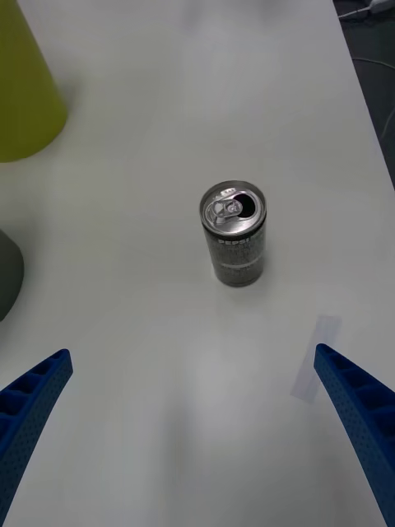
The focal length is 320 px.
Does the small dark can at (234, 236) measure less than 2.2cm from side to side? True or false? False.
distance camera the green bin at (25, 90)
Tell me briefly. Around 41.7cm.
